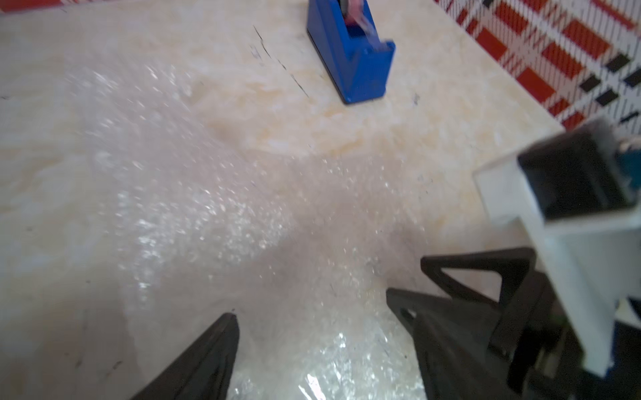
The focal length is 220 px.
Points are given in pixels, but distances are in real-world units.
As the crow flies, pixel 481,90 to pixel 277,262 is 0.386 m.
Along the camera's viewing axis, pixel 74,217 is 0.194 m out.
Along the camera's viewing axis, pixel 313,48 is 0.327 m out.
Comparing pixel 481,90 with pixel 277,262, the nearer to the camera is pixel 277,262.
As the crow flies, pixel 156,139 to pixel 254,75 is 0.136 m.
